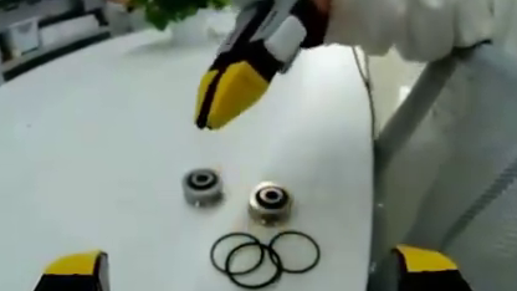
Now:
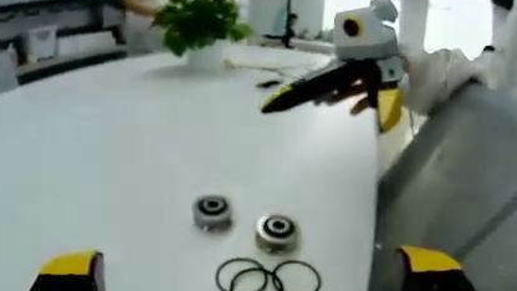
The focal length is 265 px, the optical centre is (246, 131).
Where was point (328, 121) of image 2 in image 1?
[318, 82]
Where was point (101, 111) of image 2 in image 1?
[86, 95]
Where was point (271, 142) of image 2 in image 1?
[260, 108]
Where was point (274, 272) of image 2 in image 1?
[270, 246]
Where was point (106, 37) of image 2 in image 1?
[89, 21]
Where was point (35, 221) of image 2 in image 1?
[28, 218]
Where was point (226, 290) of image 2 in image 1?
[222, 268]
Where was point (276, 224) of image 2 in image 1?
[268, 194]
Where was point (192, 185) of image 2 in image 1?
[180, 162]
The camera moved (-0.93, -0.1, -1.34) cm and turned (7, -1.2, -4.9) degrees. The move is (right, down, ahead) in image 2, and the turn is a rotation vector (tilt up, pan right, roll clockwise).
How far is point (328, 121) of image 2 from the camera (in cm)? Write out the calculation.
In image 1: (318, 82)
Lens distortion: small
Without the rotation = (318, 82) rotated by (-7, 1.2, 4.9) degrees = (326, 121)
Disparity in x = 326 − 328 = -2 px, too small to triangulate
Estimated depth ≈ 56.4 cm
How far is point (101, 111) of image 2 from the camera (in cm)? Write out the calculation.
In image 1: (86, 95)
Lens distortion: too large to triangulate
Estimated depth ≈ 54.2 cm
